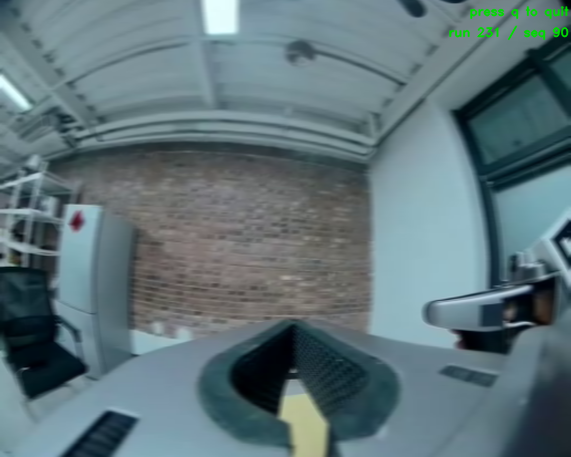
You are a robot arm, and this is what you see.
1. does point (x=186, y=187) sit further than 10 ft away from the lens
No
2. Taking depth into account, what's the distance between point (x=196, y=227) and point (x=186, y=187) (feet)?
1.5 ft
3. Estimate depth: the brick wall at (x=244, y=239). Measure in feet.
5.2 ft
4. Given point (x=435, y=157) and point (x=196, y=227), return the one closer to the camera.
Point (x=435, y=157)
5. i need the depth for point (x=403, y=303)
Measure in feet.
4.1 ft
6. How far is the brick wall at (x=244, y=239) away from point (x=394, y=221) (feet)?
5.0 ft
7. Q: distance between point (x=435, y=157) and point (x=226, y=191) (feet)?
6.3 ft
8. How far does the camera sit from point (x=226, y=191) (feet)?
5.4 ft
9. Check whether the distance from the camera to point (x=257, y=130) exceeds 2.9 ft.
Yes
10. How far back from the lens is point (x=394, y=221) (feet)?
4.9 ft
